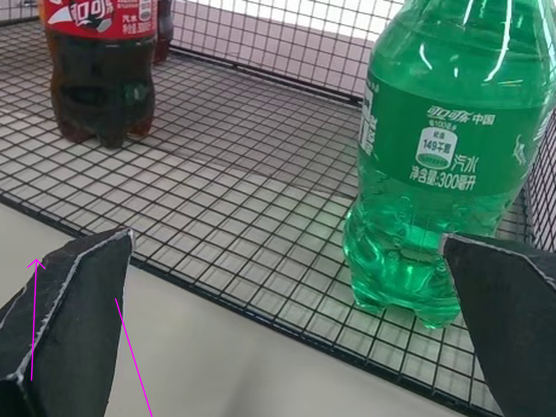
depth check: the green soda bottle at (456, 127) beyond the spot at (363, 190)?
No.
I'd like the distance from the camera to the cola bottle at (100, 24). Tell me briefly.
The cola bottle at (100, 24) sits about 25.9 centimetres away.
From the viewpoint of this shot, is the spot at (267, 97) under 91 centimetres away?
Yes.
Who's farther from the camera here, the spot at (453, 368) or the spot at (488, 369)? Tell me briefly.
The spot at (453, 368) lies farther out.
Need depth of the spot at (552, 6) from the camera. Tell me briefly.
14.4 centimetres or so.
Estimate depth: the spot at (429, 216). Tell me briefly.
Roughly 16.9 centimetres.
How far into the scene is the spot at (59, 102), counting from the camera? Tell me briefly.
The spot at (59, 102) sits about 27.6 centimetres away.
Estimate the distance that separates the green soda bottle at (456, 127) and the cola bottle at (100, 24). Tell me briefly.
Close to 20.5 centimetres.
